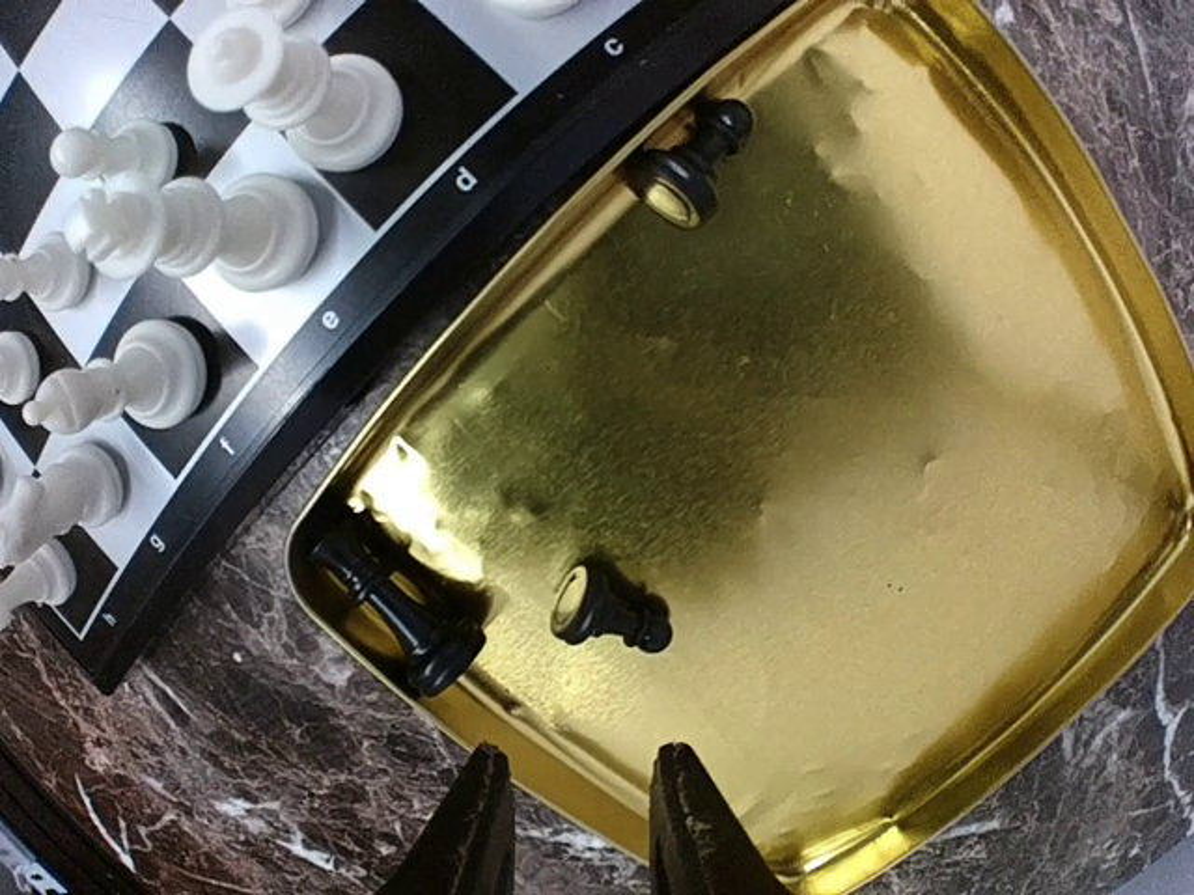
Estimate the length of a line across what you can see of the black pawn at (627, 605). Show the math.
True span ≈ 2.3 cm
Endpoints: (557, 598), (666, 609)
Apparent span = sqrt((666 - 557)^2 + (609 - 598)^2) = 110 px
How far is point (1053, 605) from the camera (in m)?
0.128
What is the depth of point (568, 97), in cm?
8.8
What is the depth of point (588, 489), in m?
0.122
